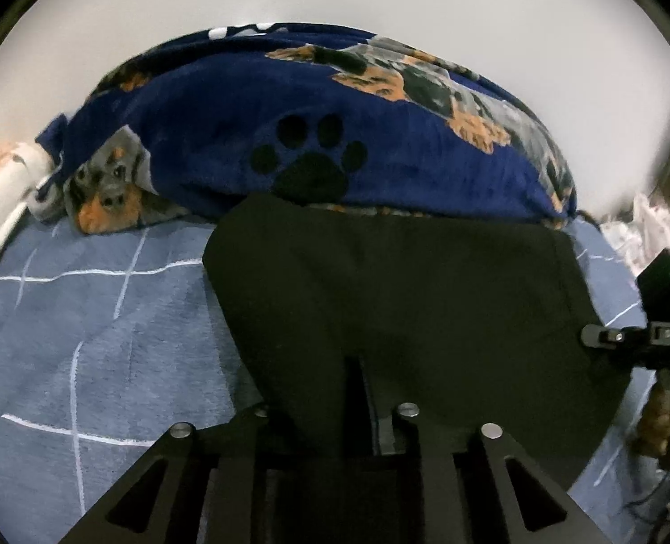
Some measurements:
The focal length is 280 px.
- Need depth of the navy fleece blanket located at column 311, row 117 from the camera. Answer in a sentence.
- It's about 0.166 m away.
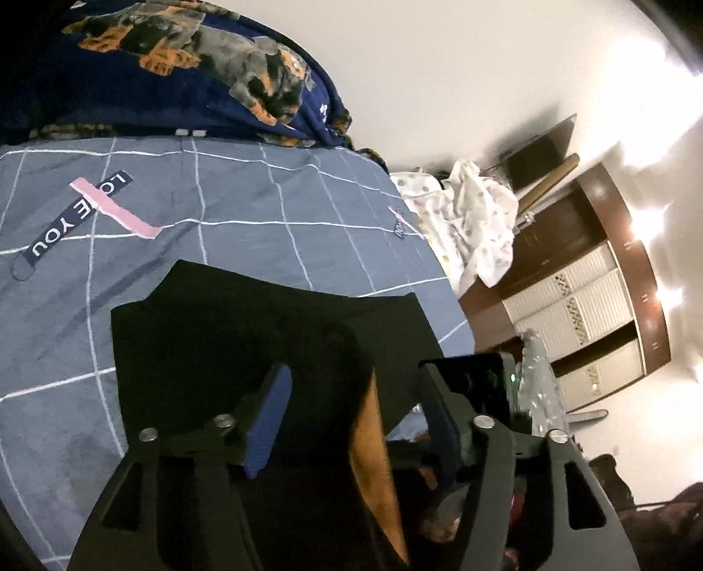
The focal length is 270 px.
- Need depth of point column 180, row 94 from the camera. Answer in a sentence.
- It's about 0.204 m away.
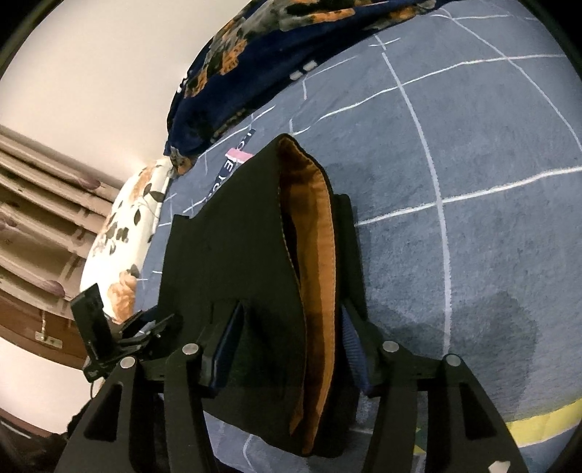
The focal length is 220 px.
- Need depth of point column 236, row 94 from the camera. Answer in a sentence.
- It's about 0.307 m away.
